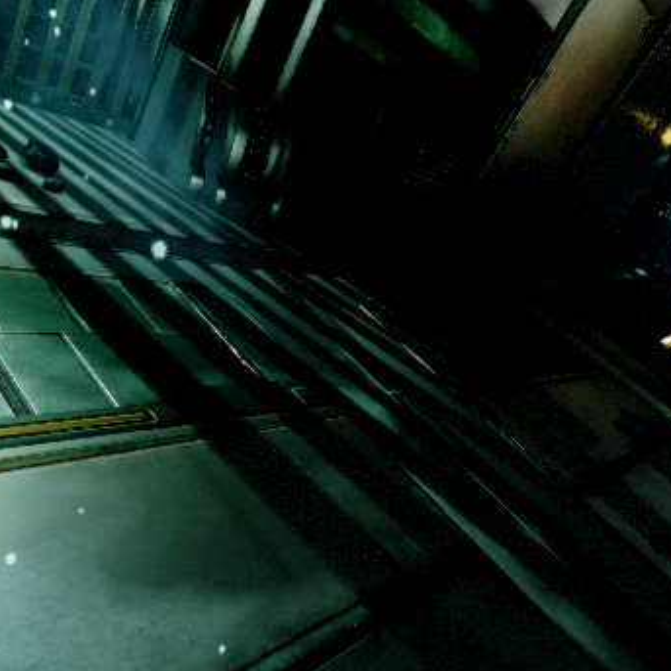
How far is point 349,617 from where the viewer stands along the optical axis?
4.70 ft

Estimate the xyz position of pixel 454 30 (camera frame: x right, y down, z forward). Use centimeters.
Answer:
(94, -233, 516)

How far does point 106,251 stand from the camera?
2.47 m

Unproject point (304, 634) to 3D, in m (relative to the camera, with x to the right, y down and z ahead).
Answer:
(-0.07, 0.67, 1.32)

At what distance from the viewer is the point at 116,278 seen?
7.61 ft

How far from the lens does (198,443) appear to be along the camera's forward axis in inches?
67.9

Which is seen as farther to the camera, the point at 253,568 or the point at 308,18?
the point at 308,18

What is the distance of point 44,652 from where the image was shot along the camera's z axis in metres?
1.04

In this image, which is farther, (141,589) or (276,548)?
(276,548)

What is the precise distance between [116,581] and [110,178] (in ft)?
7.75

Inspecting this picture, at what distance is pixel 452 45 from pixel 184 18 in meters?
2.40

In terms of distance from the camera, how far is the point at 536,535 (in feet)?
7.32

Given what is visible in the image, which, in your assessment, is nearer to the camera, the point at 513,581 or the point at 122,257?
the point at 513,581

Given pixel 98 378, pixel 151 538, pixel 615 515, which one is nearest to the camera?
pixel 151 538

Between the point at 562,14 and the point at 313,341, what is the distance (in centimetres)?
451

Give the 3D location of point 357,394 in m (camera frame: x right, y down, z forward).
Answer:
(0.09, 0.25, 2.49)

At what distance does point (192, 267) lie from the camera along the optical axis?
274cm

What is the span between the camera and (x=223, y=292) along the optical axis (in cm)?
268

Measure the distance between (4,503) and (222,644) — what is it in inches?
20.7

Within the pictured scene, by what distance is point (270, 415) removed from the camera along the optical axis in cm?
202

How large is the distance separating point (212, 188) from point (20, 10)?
1.12 metres

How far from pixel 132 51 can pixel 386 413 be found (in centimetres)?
245

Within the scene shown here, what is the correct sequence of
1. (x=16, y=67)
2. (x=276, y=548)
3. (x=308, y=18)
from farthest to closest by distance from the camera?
(x=308, y=18) → (x=16, y=67) → (x=276, y=548)
